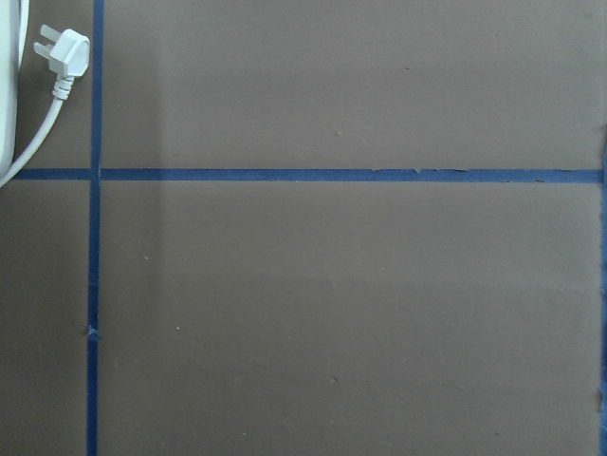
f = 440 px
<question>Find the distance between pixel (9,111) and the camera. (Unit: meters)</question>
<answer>Approximately 0.366 meters</answer>
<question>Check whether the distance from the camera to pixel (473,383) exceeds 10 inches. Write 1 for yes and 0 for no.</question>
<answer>1</answer>
